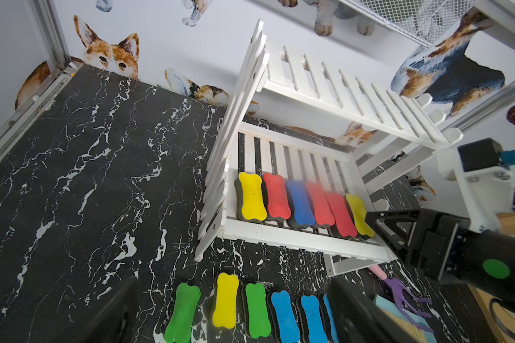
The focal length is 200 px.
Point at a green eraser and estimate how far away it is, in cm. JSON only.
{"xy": [179, 329], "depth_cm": 28.2}
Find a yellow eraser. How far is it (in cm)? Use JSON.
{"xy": [224, 317], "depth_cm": 31.2}
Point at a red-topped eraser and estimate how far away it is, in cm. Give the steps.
Position in the image: (274, 181)
Edge pixels: (272, 174), (279, 221)
Span in the image = sqrt((279 - 272)**2 + (221 - 174)**2) = 48 px
True span ~ 7.0 cm
Depth = focal length * true span / span in the image = 200 * 7.0 / 48 = 29.2 cm
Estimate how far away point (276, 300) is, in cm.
35.1
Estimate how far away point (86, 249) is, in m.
0.314
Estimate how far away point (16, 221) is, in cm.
30.3
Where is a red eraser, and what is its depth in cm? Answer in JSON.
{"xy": [346, 227], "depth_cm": 30.8}
